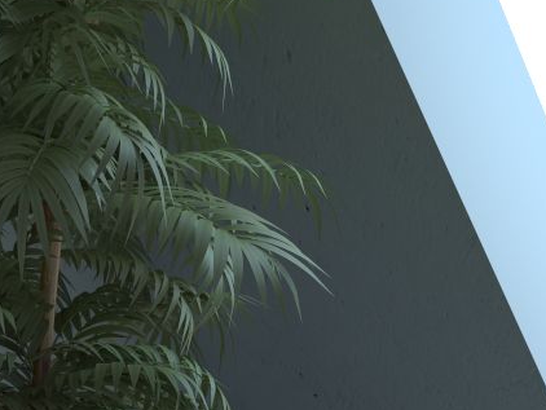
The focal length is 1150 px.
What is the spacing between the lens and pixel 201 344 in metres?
3.09

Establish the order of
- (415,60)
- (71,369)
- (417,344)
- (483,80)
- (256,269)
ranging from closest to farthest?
(256,269) < (71,369) < (415,60) < (483,80) < (417,344)

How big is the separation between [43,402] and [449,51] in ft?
3.48

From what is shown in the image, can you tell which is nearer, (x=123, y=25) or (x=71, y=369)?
(x=123, y=25)

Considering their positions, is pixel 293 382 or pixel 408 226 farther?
pixel 293 382

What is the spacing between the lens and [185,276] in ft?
9.60

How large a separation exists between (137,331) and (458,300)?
0.81 m

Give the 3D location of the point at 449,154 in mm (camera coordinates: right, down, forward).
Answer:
(326, -93, 2145)

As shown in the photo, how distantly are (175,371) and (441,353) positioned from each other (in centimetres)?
117

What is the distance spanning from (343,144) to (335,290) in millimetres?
431

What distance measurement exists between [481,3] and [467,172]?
329 millimetres

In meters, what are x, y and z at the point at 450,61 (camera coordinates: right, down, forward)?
(0.33, -0.27, 2.16)

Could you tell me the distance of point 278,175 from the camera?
1.75 m

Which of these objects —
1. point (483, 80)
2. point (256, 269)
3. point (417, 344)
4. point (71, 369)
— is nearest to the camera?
point (256, 269)

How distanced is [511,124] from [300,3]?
1.63ft

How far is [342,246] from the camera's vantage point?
2.46 m

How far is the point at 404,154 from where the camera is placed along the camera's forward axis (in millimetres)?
2185

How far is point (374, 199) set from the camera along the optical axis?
7.59 feet

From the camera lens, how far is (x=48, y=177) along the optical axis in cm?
118

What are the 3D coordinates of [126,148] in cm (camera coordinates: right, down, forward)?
(-15, -6, 116)

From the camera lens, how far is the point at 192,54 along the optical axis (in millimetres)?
2390

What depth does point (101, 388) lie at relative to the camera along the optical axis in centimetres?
150

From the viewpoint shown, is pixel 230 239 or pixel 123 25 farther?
pixel 123 25
